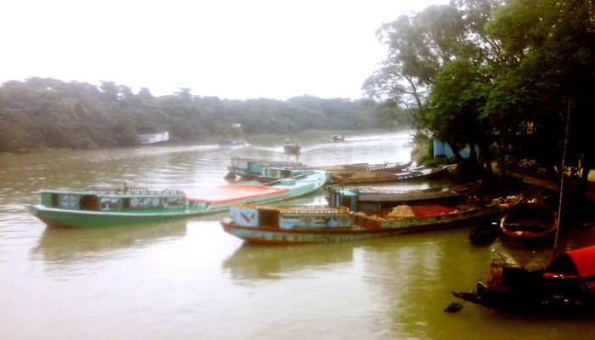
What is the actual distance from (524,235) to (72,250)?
41.8 feet

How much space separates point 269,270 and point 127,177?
2358 cm

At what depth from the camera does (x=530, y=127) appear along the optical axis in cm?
2164

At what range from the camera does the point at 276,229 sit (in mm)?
14414

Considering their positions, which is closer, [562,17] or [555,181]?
[562,17]

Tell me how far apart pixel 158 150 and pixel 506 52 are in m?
49.8

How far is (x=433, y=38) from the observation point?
27.7 m

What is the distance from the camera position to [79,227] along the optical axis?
17391 millimetres

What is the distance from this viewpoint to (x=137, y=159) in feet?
158

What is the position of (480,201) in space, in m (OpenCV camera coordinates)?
(6.90, 1.17, 19.34)

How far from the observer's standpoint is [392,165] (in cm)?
3591

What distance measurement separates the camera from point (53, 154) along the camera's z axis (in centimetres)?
5150

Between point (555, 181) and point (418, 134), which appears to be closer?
point (555, 181)

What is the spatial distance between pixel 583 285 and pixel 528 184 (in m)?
15.9

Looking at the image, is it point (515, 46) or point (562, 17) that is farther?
point (515, 46)

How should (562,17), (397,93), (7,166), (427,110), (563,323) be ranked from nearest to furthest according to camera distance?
(563,323)
(562,17)
(427,110)
(397,93)
(7,166)

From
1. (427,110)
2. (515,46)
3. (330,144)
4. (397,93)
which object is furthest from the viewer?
(330,144)

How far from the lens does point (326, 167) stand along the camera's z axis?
1362 inches

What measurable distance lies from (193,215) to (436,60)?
16.5 m

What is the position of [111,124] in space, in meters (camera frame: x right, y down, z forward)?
(-22.53, -5.52, 62.31)

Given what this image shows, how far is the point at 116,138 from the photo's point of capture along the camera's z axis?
6288 centimetres

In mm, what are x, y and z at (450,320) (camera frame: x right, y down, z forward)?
(2793, 2746, 9352)

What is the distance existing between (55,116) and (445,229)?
157 feet
